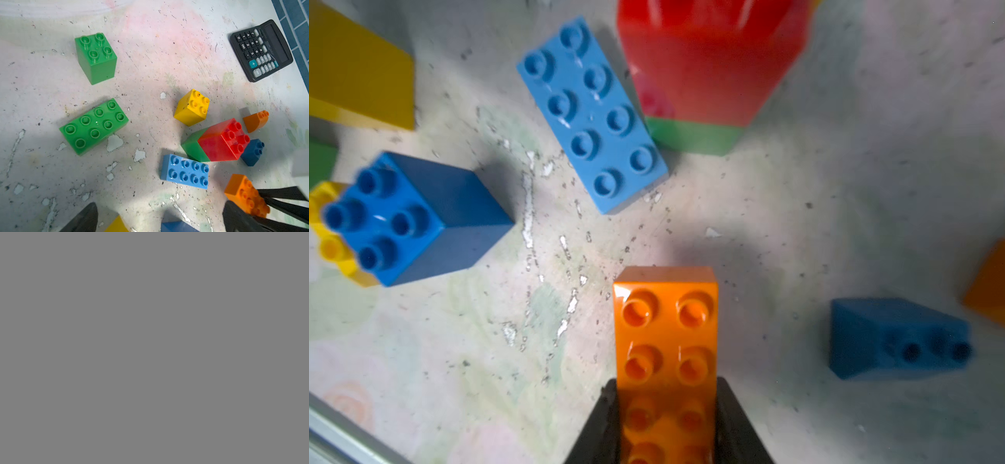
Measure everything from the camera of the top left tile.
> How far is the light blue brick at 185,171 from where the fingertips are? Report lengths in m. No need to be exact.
About 0.09 m from the light blue brick at 185,171.
